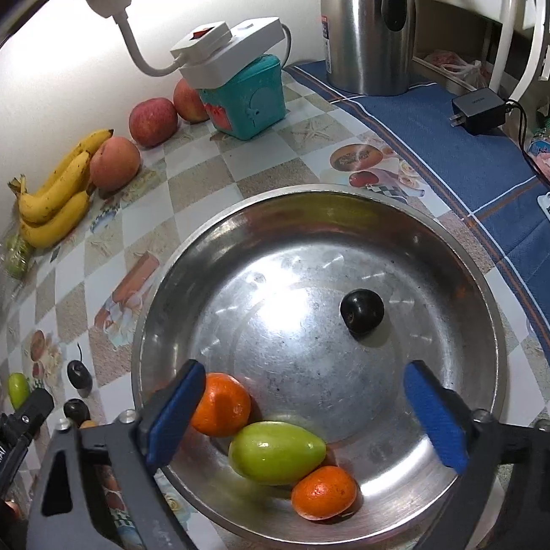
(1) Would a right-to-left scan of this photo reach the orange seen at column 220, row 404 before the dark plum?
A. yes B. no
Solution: B. no
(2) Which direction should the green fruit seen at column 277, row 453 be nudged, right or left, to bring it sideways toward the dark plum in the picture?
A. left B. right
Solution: B. right
